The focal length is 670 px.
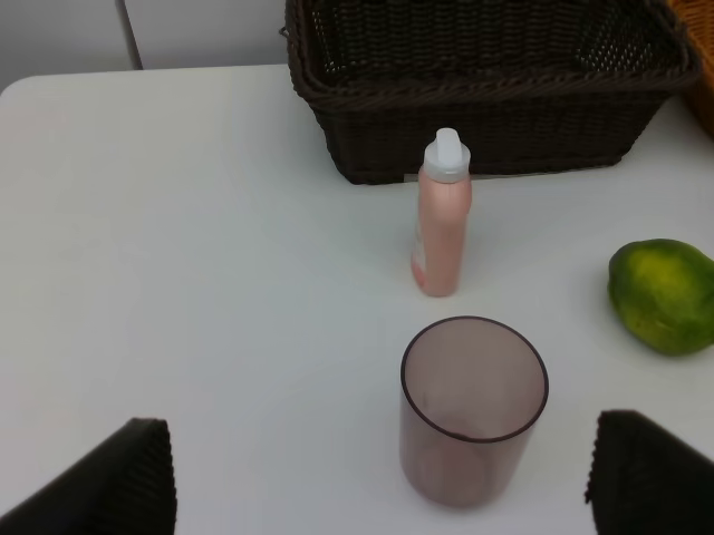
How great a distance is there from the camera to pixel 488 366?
1.173 ft

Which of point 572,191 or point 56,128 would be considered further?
point 56,128

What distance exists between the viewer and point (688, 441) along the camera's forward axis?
40.2 cm

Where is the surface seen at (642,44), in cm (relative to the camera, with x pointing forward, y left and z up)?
(54.7, -22.3, 18.2)

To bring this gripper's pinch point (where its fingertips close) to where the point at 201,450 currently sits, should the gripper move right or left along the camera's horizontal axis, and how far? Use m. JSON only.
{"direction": "left", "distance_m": 0.098}

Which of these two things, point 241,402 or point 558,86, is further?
point 558,86

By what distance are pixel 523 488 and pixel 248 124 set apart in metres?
0.380

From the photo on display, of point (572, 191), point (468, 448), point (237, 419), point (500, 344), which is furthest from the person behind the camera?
point (572, 191)

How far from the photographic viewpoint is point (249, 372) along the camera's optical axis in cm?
43.1

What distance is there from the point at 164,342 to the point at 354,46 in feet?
1.066

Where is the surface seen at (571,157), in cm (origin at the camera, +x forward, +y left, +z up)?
(53.8, -16.5, 9.0)

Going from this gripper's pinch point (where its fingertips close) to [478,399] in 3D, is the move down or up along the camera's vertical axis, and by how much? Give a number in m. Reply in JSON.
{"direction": "down", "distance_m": 0.042}

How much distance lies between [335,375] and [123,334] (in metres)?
0.144

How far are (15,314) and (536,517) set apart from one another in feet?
1.164

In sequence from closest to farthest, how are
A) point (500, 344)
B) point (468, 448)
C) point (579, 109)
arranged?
1. point (468, 448)
2. point (500, 344)
3. point (579, 109)

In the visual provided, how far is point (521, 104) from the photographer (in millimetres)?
477

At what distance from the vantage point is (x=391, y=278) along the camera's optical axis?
1.586 feet

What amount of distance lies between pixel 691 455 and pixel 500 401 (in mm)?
269

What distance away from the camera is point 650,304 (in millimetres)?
415

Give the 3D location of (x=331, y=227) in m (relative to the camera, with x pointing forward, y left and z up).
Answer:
(0.515, 0.024, 0.034)

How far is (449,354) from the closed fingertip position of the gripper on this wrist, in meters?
0.238

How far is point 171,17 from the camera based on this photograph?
0.640 m

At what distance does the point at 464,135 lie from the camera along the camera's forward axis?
50.2cm

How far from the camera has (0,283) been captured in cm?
47.5

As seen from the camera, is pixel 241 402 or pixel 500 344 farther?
pixel 241 402

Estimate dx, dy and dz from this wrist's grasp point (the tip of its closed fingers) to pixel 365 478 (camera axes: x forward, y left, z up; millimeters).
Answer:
(263, 2, -88)

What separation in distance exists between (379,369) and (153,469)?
0.327 m
